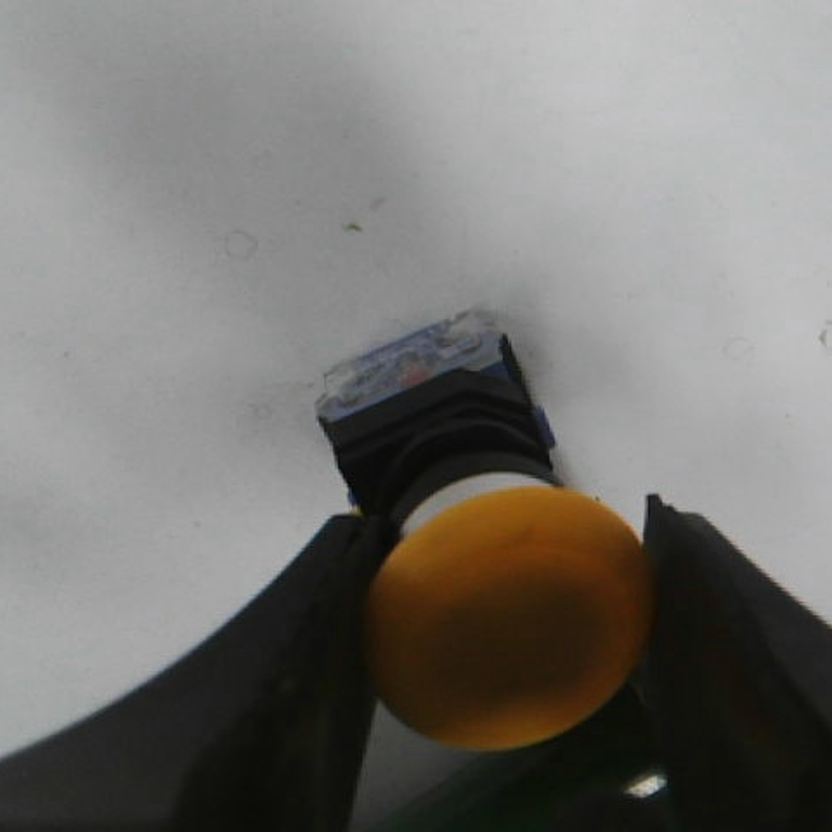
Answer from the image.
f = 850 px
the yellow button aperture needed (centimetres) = 4
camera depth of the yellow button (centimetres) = 10
